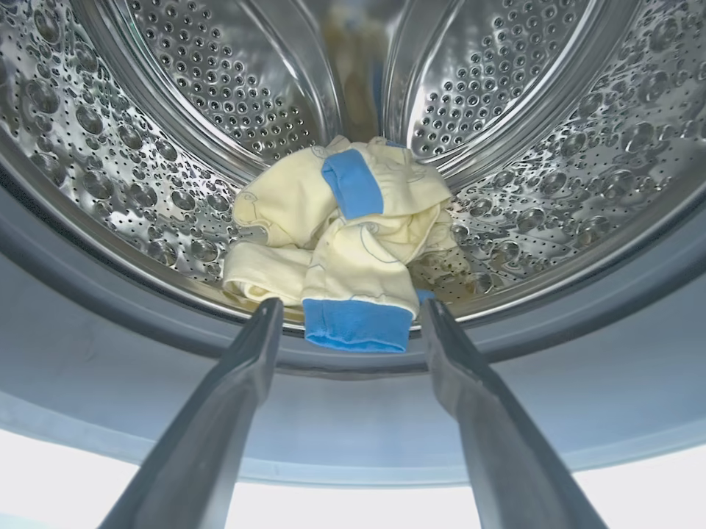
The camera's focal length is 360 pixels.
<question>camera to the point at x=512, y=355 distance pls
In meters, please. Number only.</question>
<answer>0.186</answer>
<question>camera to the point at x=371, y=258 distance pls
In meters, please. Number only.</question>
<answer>0.264</answer>
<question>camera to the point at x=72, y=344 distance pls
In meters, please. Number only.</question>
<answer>0.148</answer>
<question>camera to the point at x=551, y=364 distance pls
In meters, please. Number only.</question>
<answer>0.170</answer>
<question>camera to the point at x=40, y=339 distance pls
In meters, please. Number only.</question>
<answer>0.138</answer>
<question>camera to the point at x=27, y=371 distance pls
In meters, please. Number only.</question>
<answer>0.130</answer>
